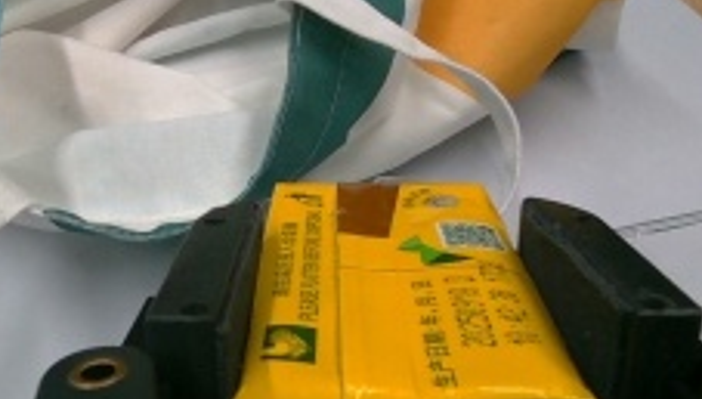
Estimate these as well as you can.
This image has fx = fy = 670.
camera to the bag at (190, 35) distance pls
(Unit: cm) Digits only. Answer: 36.7
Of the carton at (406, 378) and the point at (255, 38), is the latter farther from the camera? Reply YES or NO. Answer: YES
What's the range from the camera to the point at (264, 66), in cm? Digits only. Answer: 36.4
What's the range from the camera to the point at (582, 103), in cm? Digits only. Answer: 35.9
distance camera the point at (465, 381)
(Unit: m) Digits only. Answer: 0.069
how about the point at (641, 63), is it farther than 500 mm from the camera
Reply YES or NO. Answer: NO
